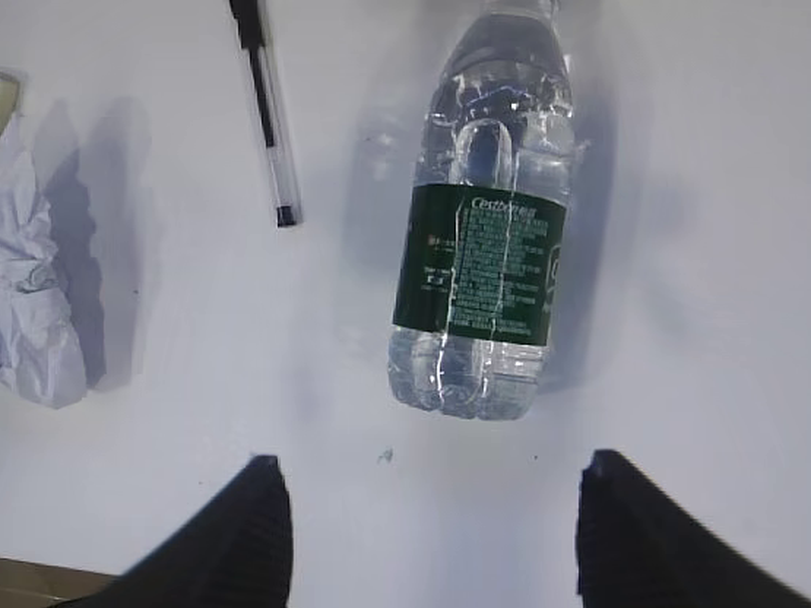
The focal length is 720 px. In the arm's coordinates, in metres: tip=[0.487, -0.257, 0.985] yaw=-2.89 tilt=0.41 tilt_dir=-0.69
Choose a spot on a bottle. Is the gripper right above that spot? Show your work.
Bottle: pixel (477, 291)
Spot straight below the gripper: (519, 356)
Error right in the picture ≈ -0.014 m
Error up in the picture ≈ 0.023 m
Picture right, in the arm's axes = (cos(yaw), sin(yaw)) = (cos(-2.89), sin(-2.89)) = (-0.969, -0.249)
Picture up, in the arm's axes = (-sin(yaw), cos(yaw)) = (0.249, -0.969)
Move = error right × picture right + error up × picture up = -0.014 × (-0.969, -0.249) + 0.023 × (0.249, -0.969) = (0.019, -0.019) m
Goal = tip + move = (0.487, -0.257) + (0.019, -0.019) = (0.506, -0.276) m
Length of the move = √(0.019² + (-0.019)²) = 0.027 m
Lined up (within 0.02 m)? 0.027 ≥ 0.02, so no
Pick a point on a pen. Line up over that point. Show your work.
Pen: pixel (288, 212)
Spot straight below the gripper: (519, 356)
Error right in the picture ≈ -0.111 m
Error up in the picture ≈ 0.055 m
Picture right, in the arm's axes = (cos(yaw), sin(yaw)) = (cos(-2.89), sin(-2.89)) = (-0.969, -0.249)
Picture up, in the arm's axes = (-sin(yaw), cos(yaw)) = (0.249, -0.969)
Move = error right × picture right + error up × picture up = -0.111 × (-0.969, -0.249) + 0.055 × (0.249, -0.969) = (0.121, -0.026) m
Goal = tip + move = (0.487, -0.257) + (0.121, -0.026) = (0.608, -0.283) m
Length of the move = √(0.121² + (-0.026)²) = 0.124 m
Already lined up (within 0.02 m)? 0.124 ≥ 0.02, so no
